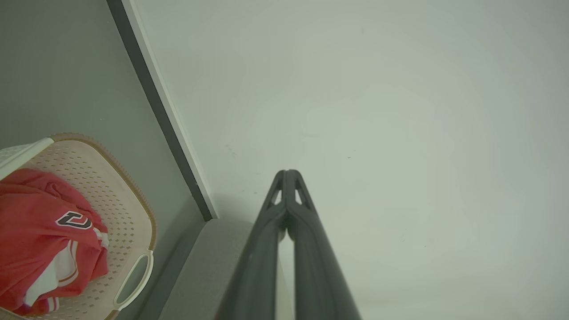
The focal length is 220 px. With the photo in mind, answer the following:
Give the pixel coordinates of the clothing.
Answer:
(40,231)

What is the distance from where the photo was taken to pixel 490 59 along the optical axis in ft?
1.58

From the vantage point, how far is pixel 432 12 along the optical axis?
1.517 feet

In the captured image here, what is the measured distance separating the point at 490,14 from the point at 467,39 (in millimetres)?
62

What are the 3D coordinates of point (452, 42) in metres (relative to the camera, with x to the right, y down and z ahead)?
(0.389, -0.302, 0.481)

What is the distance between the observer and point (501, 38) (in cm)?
45.5

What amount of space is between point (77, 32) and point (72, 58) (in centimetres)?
5.9

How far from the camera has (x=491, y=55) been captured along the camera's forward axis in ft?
1.56

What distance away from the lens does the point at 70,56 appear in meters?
0.41

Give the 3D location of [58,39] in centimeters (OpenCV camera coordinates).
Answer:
(-43.7, -25.4, 38.0)

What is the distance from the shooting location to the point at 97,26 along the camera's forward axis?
1.489ft

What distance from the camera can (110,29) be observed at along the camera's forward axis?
0.49 metres

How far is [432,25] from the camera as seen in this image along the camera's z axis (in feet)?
1.55
